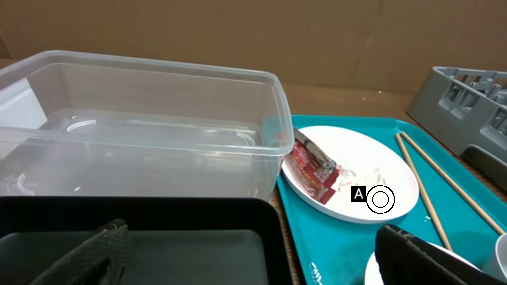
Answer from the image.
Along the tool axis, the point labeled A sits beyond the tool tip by nineteen centimetres.
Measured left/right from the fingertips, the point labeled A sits sixteen centimetres to the right.
